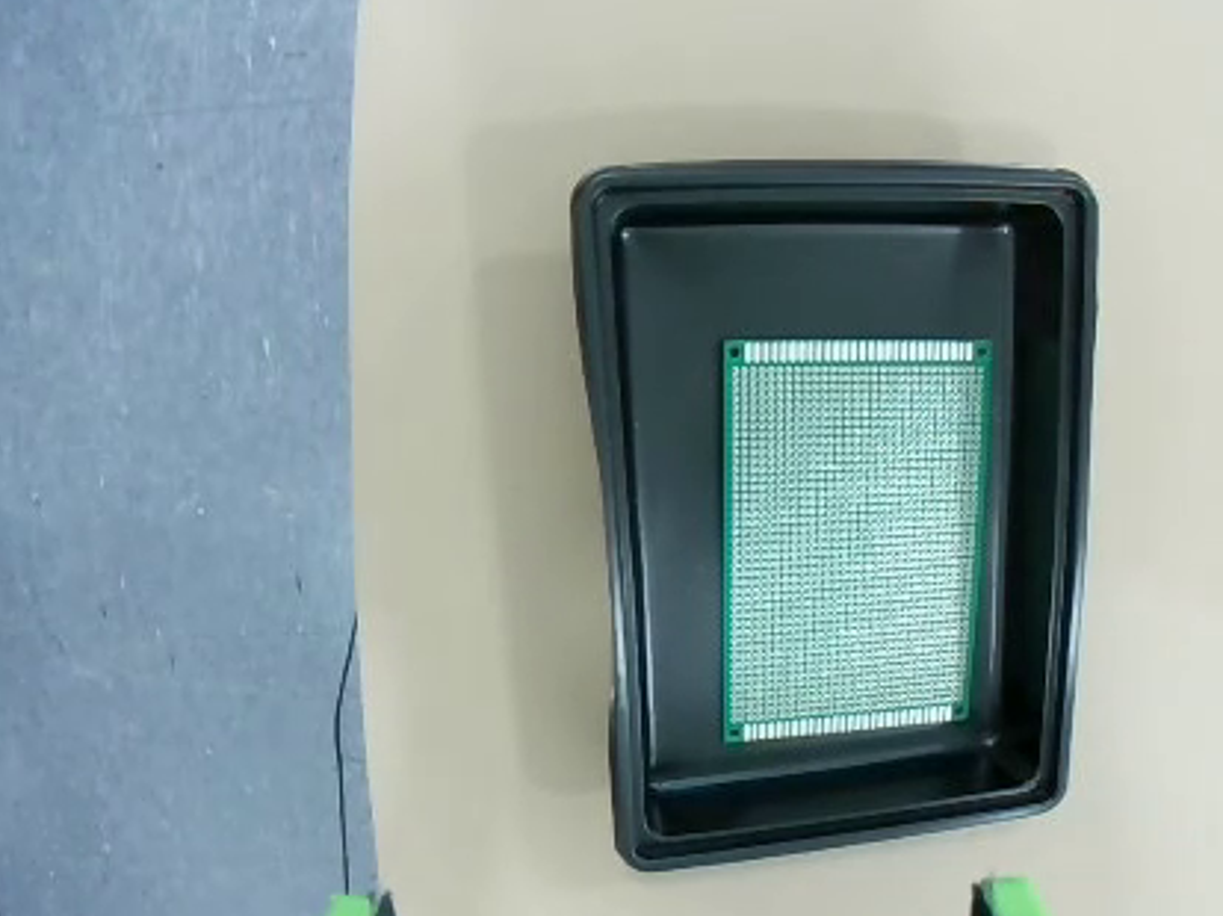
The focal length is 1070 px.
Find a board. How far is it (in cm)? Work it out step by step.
Position in the image: (855, 542)
Endpoints: (858, 341), (858, 731)
Span in pixels = 731 - 341 = 390 px
Real span ≈ 11.8 cm
Depth = focal length * real span / span in pixels = 1070 * 11.8 / 390 = 32.4 cm
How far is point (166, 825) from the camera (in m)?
1.17
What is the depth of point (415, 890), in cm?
31.6
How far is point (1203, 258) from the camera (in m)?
0.30
